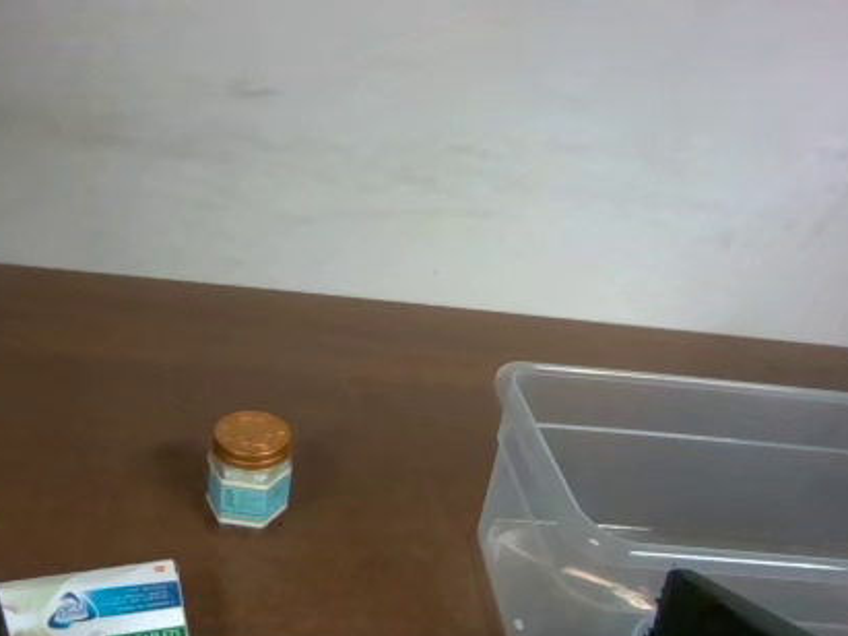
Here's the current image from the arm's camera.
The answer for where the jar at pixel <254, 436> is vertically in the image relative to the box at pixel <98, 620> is up.
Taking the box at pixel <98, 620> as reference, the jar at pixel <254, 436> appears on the right side in the photo.
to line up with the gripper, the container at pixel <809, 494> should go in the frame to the left.
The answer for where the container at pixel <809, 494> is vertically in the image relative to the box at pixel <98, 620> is up.
